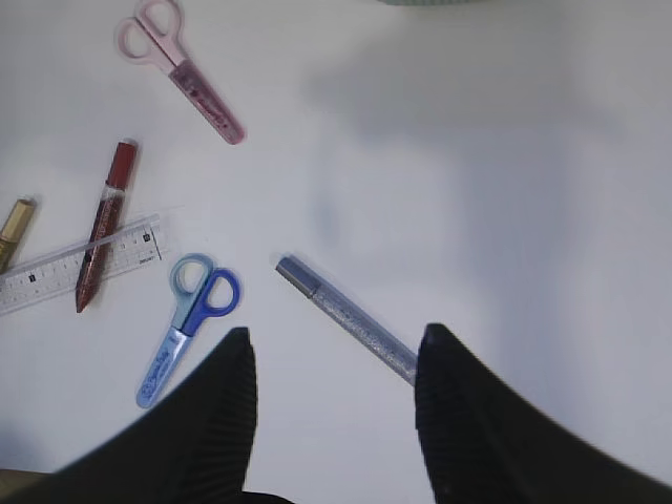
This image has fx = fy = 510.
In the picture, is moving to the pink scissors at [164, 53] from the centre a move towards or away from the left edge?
Towards
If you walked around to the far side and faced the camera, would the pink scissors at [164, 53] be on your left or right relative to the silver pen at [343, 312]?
Right
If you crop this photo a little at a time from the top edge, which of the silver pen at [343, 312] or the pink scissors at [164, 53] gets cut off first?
The pink scissors
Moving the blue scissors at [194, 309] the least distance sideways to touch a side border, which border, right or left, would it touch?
Left
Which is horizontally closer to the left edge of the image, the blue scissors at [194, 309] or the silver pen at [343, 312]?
The blue scissors
